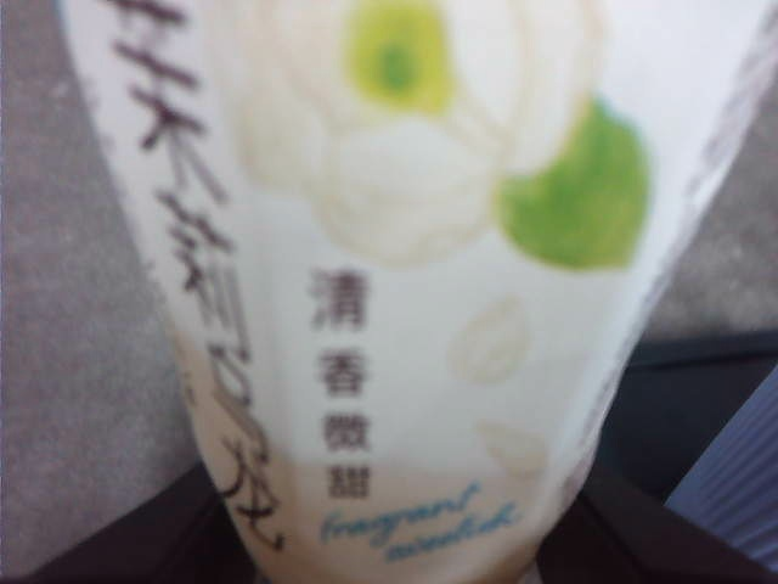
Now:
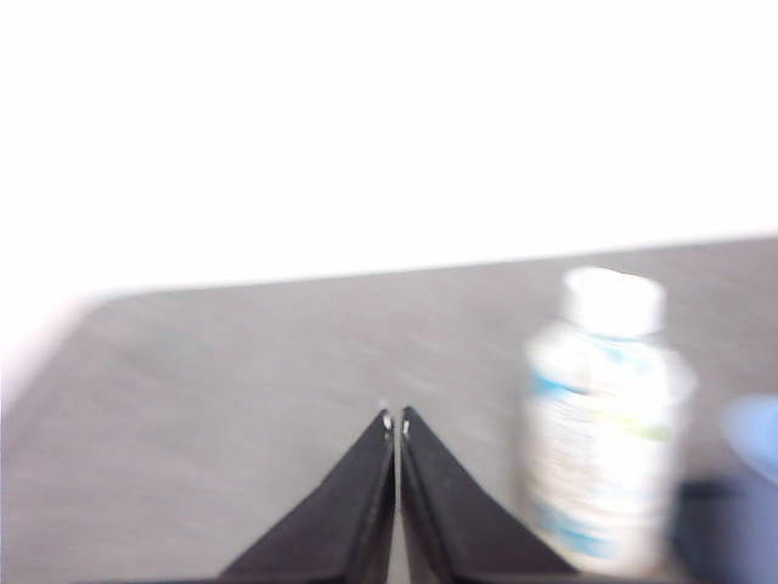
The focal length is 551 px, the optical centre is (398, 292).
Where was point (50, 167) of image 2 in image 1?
out of view
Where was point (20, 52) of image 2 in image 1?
out of view
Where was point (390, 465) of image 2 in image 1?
on the gripper
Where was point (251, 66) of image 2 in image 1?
out of view
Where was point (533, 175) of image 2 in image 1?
out of view
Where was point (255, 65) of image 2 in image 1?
out of view
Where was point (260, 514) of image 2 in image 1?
out of view
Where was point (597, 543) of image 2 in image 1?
out of view
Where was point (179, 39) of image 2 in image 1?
out of view
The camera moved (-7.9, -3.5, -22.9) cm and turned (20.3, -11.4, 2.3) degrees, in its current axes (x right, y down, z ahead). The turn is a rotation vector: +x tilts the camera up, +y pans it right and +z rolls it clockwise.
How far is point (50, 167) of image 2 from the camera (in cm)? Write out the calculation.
Same point in image 1: out of view, so can't triangulate
Estimated depth ≈ 63.9 cm
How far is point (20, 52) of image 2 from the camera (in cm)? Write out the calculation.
Same point in image 1: out of view, so can't triangulate
Estimated depth ≈ 57.2 cm
